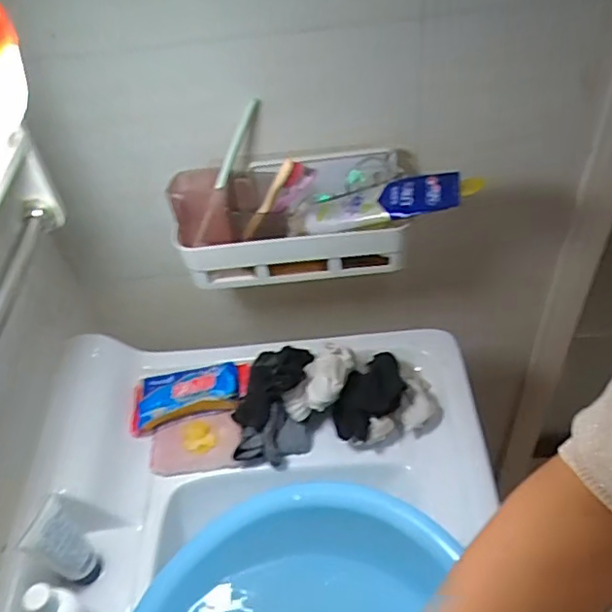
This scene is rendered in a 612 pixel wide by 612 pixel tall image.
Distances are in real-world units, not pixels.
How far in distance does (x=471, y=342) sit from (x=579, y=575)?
0.624 meters

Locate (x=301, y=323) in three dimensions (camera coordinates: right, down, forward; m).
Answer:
(-0.006, 0.025, 0.881)

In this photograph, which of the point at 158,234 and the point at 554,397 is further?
the point at 554,397

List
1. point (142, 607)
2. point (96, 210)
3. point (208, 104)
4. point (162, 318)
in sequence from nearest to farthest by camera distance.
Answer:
point (142, 607)
point (208, 104)
point (96, 210)
point (162, 318)

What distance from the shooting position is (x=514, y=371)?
0.992m

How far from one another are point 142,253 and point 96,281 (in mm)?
71

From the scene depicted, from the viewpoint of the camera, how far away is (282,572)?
0.587 m

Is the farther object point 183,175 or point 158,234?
point 158,234

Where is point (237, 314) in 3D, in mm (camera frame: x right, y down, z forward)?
(-99, 12, 859)

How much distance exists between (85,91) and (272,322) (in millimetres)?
391

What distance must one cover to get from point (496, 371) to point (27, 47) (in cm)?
80.6

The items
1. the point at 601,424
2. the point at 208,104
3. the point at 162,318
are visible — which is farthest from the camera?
the point at 162,318

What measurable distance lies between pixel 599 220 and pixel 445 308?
232 millimetres

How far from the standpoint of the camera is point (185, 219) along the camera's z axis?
25.72 inches

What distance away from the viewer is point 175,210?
0.642 m

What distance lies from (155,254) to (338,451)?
0.355 m

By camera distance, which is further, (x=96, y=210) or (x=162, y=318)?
(x=162, y=318)

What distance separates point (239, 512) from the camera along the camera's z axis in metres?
0.583

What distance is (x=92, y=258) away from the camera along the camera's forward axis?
77.9 centimetres

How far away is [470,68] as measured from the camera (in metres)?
0.571

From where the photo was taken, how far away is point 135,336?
845 millimetres

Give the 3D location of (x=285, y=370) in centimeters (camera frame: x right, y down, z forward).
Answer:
(-2.3, 7.1, 65.4)

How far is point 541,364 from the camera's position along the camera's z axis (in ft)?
3.237
